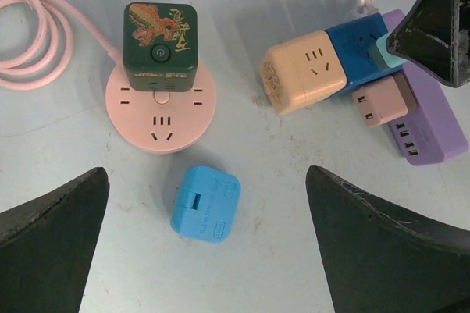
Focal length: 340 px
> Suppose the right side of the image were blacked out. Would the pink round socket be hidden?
No.
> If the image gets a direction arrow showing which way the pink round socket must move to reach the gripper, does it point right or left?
Right.
